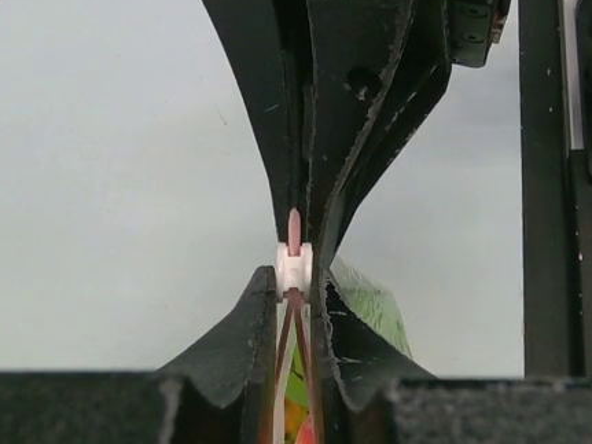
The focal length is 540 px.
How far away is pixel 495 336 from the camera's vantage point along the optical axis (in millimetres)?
422

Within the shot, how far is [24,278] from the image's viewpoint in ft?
1.861

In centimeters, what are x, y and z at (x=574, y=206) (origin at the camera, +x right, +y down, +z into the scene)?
(23.1, -1.3, 43.7)

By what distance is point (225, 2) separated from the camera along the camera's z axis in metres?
0.109

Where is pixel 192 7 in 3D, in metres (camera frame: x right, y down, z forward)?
(-0.127, -0.264, 0.651)

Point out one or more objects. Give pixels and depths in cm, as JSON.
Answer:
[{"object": "thin pink-red zipper", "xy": [294, 228], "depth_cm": 14.3}]

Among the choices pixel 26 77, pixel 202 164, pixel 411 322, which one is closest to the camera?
pixel 411 322

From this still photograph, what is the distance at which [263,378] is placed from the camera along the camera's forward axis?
0.077m

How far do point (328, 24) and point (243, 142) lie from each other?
0.461 m

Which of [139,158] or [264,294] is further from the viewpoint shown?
[139,158]

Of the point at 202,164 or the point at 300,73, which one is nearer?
the point at 300,73

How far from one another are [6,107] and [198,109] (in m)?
0.273

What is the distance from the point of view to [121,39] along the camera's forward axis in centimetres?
66.3

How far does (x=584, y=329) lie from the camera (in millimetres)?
401

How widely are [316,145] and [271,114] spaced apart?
1.3cm

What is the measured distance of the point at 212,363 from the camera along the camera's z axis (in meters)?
0.083

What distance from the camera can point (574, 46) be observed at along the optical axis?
494 mm

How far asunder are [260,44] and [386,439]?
0.316ft
